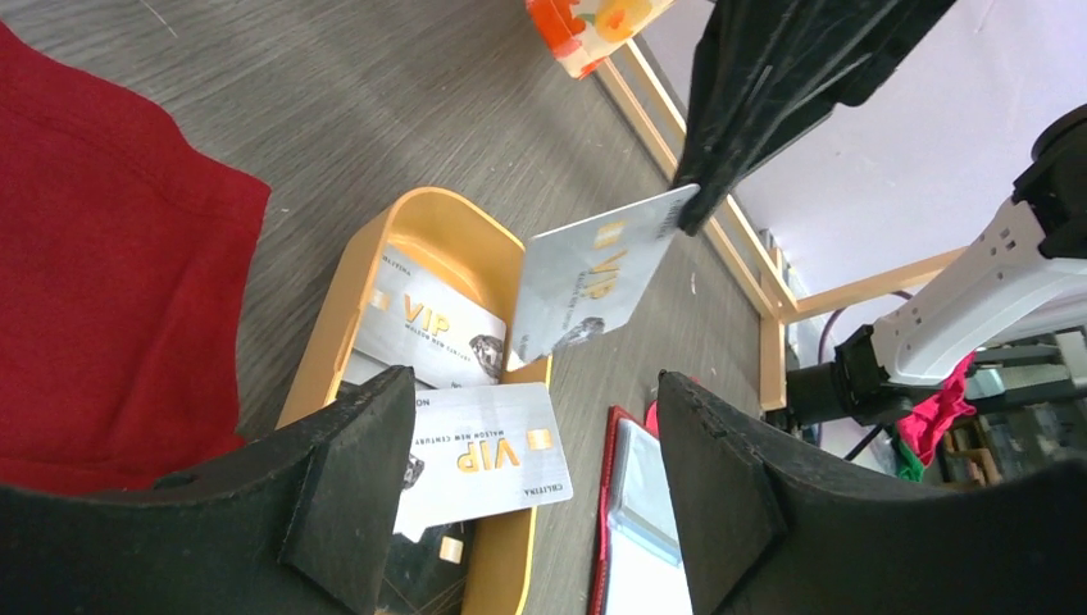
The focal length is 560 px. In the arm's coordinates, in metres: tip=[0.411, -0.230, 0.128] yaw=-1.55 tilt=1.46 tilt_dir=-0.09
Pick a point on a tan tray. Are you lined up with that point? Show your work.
Tan tray: at (450, 237)
Spot straight below the gripper: (335, 457)
Offset right in the picture ~ 0.028 m
Offset up in the picture ~ 0.114 m
Picture right, in the arm's axes = (cos(yaw), sin(yaw)) = (cos(-1.55), sin(-1.55)) = (0.021, -1.000)
Picture up, in the arm's axes = (-sin(yaw), cos(yaw)) = (1.000, 0.021)
Move = offset right * picture right + offset up * picture up = 0.028 * (0.021, -1.000) + 0.114 * (1.000, 0.021) = (0.115, -0.026) m
Target = tip + move = (0.411, -0.230) + (0.115, -0.026) = (0.526, -0.256) m
Distance to move = sqrt(0.115**2 + (-0.026)**2) = 0.118 m
Lined up (within 0.02 m)? 0.118 >= 0.02, so no
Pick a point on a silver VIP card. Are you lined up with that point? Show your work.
Silver VIP card: at (594, 259)
Spot straight below the gripper: (335, 457)
Offset right in the picture ~ 0.008 m
Offset up in the picture ~ 0.035 m
Picture right, in the arm's axes = (cos(yaw), sin(yaw)) = (cos(-1.55), sin(-1.55)) = (0.021, -1.000)
Picture up, in the arm's axes = (-sin(yaw), cos(yaw)) = (1.000, 0.021)
Move = offset right * picture right + offset up * picture up = 0.008 * (0.021, -1.000) + 0.035 * (1.000, 0.021) = (0.035, -0.007) m
Target = tip + move = (0.411, -0.230) + (0.035, -0.007) = (0.446, -0.237) m
Distance to move = sqrt(0.035**2 + (-0.007)**2) = 0.036 m
Lined up (within 0.02 m)? 0.036 >= 0.02, so no
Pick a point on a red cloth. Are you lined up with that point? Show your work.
Red cloth: at (130, 227)
Spot straight below the gripper: (335, 457)
Offset right in the picture ~ -0.091 m
Offset up in the picture ~ 0.057 m
Picture right, in the arm's axes = (cos(yaw), sin(yaw)) = (cos(-1.55), sin(-1.55)) = (0.021, -1.000)
Picture up, in the arm's axes = (-sin(yaw), cos(yaw)) = (1.000, 0.021)
Move = offset right * picture right + offset up * picture up = -0.091 * (0.021, -1.000) + 0.057 * (1.000, 0.021) = (0.055, 0.092) m
Target = tip + move = (0.411, -0.230) + (0.055, 0.092) = (0.466, -0.138) m
Distance to move = sqrt(0.055**2 + 0.092**2) = 0.107 m
Lined up (within 0.02 m)? 0.107 >= 0.02, so no
